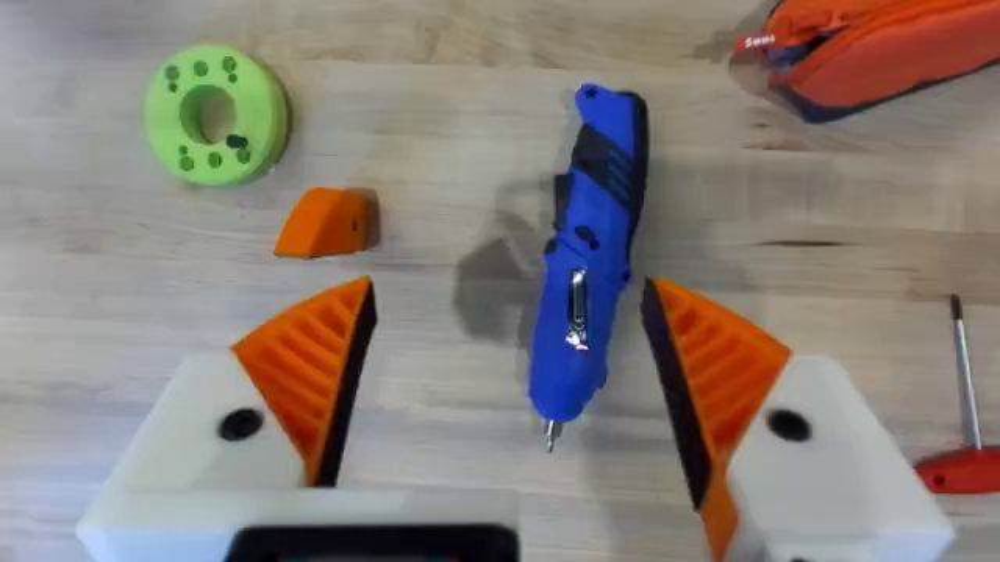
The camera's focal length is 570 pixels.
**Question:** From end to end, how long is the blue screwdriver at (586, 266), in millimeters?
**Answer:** ~226 mm

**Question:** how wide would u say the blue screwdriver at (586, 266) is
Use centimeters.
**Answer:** ~5.4 cm

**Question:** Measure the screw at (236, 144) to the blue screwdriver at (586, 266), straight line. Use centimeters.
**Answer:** ~22.9 cm

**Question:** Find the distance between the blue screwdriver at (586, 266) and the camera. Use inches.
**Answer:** ~13.2 in

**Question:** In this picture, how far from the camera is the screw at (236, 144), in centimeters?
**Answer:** ~35.6 cm

